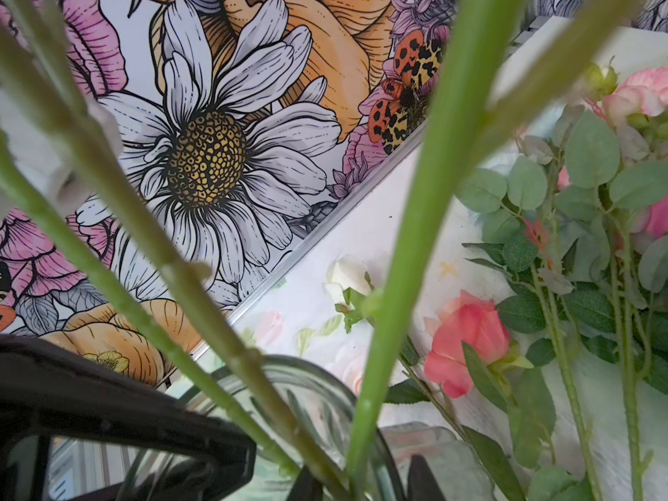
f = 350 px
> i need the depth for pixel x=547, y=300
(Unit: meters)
Estimated at 0.259 m.
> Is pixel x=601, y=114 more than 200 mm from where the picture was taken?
yes
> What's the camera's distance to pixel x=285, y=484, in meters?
Somewhere near 0.124 m.
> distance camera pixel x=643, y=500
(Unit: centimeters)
I'd estimate 19.3 cm.
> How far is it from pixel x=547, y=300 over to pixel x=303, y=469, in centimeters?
Close to 24.7 cm.
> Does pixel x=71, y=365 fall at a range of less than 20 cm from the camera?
yes
